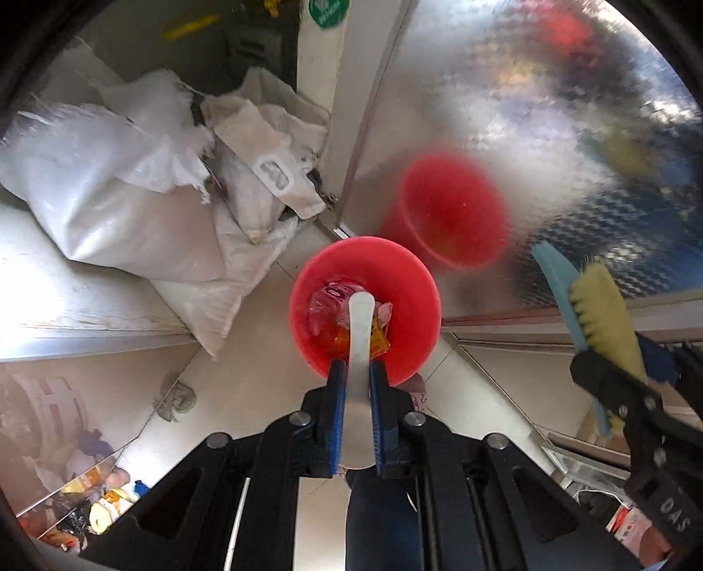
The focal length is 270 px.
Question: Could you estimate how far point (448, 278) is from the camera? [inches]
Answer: Roughly 15.6 inches from the viewpoint.

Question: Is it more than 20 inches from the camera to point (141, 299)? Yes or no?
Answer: no

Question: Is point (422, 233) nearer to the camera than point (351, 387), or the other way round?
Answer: It looks like point (351, 387) is nearer.

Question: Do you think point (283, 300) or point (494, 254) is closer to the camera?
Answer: Closer: point (494, 254)

